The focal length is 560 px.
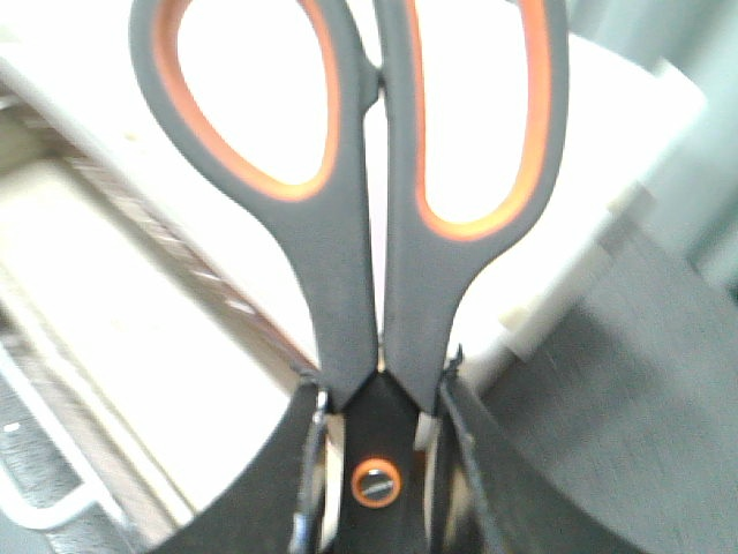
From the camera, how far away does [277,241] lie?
0.103m

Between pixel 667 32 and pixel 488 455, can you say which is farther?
pixel 667 32

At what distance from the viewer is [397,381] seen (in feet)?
0.369

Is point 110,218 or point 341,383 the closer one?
point 341,383

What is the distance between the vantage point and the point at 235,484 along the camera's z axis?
0.076 metres

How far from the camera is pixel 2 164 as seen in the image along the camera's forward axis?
37.0 centimetres

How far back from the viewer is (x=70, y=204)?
37.2 cm

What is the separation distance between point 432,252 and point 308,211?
24 millimetres

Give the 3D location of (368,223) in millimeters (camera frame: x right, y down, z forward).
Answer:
(-1, -8, 105)

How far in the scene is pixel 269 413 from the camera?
0.310 metres

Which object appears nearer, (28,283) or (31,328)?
(31,328)

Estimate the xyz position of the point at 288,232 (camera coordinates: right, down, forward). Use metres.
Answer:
(-0.015, -0.006, 0.103)

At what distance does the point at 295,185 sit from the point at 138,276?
277 mm

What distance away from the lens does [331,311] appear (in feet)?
0.351

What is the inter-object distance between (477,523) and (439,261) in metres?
0.047

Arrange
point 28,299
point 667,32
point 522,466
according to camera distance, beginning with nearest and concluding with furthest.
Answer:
point 522,466
point 28,299
point 667,32

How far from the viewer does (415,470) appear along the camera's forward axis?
0.121 m

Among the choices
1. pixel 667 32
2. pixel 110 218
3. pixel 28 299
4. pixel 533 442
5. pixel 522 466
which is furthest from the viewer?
pixel 667 32

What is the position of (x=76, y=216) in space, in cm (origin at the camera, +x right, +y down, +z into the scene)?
(-19.2, -3.1, 36.7)

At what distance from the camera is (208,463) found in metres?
0.288

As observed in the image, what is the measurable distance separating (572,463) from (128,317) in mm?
340

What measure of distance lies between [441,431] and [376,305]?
0.088 ft
